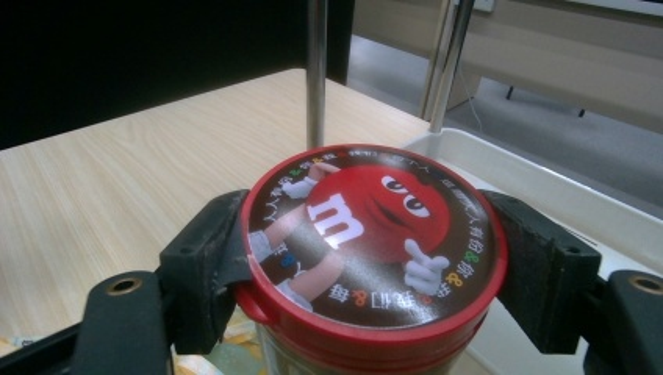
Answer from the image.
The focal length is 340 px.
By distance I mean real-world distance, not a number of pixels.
The distance of the spot at column 532, row 355 from the spot at column 374, row 113 is about 39.4 cm.
The distance between the lens and the spot at column 649, row 207 is 140.7 cm.
Measured from the camera, the closer of the spot at column 397, row 22 and the spot at column 193, row 250 is the spot at column 193, row 250.
When the spot at column 374, row 113 and the spot at column 188, row 83 are compared by camera distance, the farther is the spot at column 188, row 83.
The camera is separated from the spot at column 188, row 185 by 38.3 cm.
The z-distance from the camera to the spot at column 532, row 355 is 23.6 cm.
